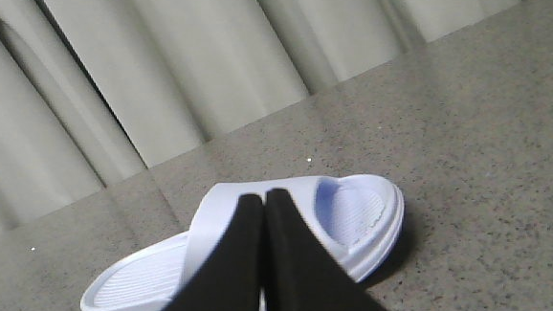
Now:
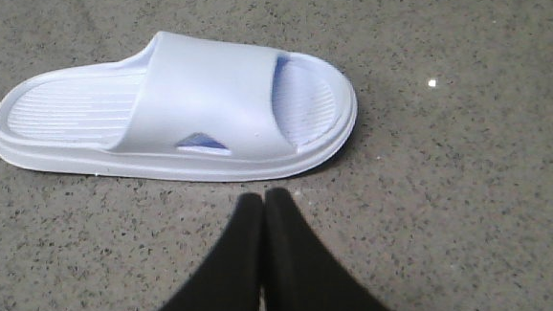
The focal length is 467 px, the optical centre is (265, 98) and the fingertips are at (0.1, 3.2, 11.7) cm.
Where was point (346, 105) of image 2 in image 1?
[391, 197]
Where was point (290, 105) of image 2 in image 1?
[344, 223]
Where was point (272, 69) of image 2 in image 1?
[315, 185]
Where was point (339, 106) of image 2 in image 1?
[384, 201]
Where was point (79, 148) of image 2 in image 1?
[149, 303]
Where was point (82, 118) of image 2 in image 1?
[156, 284]
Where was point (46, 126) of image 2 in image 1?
[125, 297]
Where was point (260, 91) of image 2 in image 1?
[303, 202]
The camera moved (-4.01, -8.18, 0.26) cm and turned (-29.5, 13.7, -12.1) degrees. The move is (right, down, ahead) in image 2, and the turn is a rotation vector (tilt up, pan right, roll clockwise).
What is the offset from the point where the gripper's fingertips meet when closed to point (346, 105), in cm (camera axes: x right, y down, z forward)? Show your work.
Match in image 1: (391, 197)
Lens distortion: small
Without the rotation = (391, 197) rotated by (29.5, -13.7, 12.1) degrees = (279, -36)
Parallax in y = -36 - 105 = -141 px
Pixels from centre = -36 - 98 = -134 px
Depth = (focal length · move down - pixels from centre · move ahead) / parallax = (467 · (-8.18) - (-134) · 0.26) / (-141) = (-3820.06 - (-34.84)) / (-141) = -3785.22 / (-141) = 26.8 cm
Right of the camera = (x - centre x) · depth / focal length = (346 - 265) · 26.8 / 467 = 4.6 cm
Down from the camera = (y - centre y) · depth / focal length = (105 - 98) · 26.8 / 467 = 0.4 cm
From the fingertips = (right, down, depth) - fingertips = (4.6, 0.4, 26.8) - (0.1, 3.2, 11.7) = (4.5, -2.8, 15.1) cm
Would the fingertips close on that exact spot? no
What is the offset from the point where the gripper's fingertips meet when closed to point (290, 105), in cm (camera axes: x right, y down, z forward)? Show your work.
Match in image 1: (344, 223)
Lens distortion: small
Without the rotation = (344, 223) rotated by (29.5, -13.7, 12.1) degrees = (228, -21)
Parallax in y = -21 - 105 = -126 px
Pixels from centre = -21 - 98 = -119 px
Depth = (focal length · move down - pixels from centre · move ahead) / parallax = (467 · (-8.18) - (-119) · 0.26) / (-126) = (-3820.06 - (-30.94)) / (-126) = -3789.12 / (-126) = 30.1 cm
Right of the camera = (x - centre x) · depth / focal length = (290 - 265) · 30.1 / 467 = 1.6 cm
Down from the camera = (y - centre y) · depth / focal length = (105 - 98) · 30.1 / 467 = 0.5 cm
From the fingertips = (right, down, depth) - fingertips = (1.6, 0.5, 30.1) - (0.1, 3.2, 11.7) = (1.5, -2.7, 18.4) cm
Would the fingertips close on that exact spot? no
